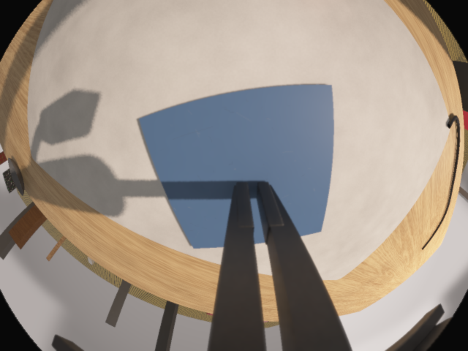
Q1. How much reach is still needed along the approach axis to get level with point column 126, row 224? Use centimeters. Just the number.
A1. 0.7

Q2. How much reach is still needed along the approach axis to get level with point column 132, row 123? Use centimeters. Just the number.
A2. 0.5

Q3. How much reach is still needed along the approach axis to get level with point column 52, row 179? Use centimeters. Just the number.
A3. 1.0

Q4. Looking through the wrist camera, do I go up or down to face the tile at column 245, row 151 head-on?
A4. up

